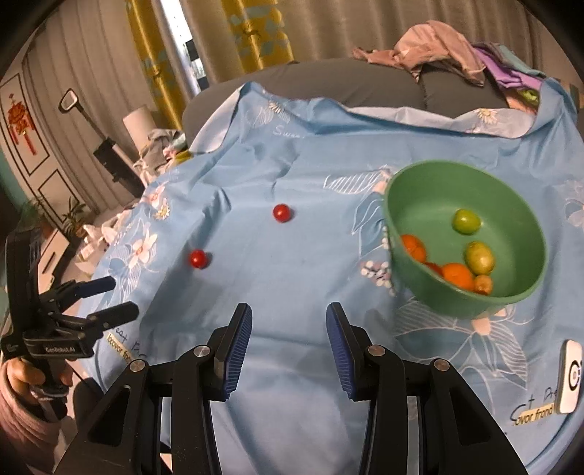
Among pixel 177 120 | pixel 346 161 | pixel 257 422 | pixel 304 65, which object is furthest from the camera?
pixel 177 120

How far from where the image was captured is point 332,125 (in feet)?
1.674

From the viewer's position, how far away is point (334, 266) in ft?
0.866

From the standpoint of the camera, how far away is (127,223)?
0.471m

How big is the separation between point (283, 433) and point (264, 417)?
24 mm

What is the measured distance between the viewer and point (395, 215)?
25.0 centimetres

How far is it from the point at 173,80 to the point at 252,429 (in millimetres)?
1367

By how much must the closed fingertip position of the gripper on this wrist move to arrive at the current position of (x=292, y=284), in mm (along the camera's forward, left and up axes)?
(135, 0, -4)

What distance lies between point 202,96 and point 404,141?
25.96 inches

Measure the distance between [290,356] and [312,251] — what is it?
144 millimetres

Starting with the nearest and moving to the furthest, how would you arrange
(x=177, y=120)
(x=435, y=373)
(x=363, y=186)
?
(x=435, y=373), (x=363, y=186), (x=177, y=120)

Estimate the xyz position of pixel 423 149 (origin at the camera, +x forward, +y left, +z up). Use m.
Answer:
(0.390, -0.286, 0.218)

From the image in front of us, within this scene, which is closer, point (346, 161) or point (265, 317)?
point (265, 317)

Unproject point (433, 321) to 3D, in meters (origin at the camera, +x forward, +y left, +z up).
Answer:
(0.188, -0.146, -0.073)

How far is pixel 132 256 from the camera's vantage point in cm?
37.8

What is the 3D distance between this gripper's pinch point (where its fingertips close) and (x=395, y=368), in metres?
0.072

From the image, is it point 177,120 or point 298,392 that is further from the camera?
point 177,120

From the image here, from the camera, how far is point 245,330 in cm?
9.9

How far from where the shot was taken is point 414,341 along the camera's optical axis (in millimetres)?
183

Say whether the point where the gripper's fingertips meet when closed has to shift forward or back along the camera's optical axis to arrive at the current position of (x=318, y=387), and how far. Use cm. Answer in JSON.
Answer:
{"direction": "forward", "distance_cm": 3.7}

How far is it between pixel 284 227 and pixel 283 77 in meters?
0.480

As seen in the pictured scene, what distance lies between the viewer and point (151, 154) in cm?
65.3

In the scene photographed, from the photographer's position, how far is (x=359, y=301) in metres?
0.207

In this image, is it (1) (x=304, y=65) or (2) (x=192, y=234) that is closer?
(2) (x=192, y=234)

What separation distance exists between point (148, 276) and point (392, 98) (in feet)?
2.219

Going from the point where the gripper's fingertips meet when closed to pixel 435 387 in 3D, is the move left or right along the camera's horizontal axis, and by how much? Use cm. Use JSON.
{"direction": "right", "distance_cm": 4.8}

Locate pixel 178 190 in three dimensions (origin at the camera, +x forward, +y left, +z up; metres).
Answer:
(0.473, 0.267, 0.141)
